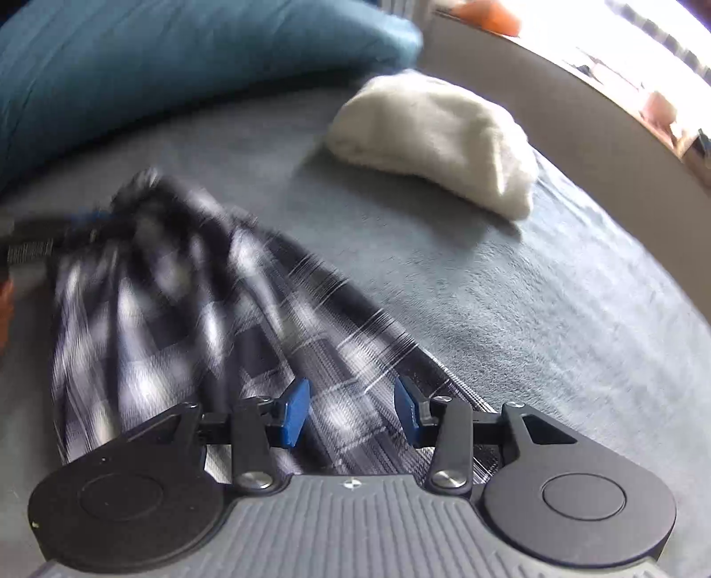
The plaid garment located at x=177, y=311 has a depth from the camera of 7 in.
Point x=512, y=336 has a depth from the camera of 8 in.
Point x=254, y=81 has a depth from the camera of 14 in.
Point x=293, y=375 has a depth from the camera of 7 in.
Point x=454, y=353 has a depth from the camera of 8 in.
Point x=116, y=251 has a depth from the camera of 8 in.
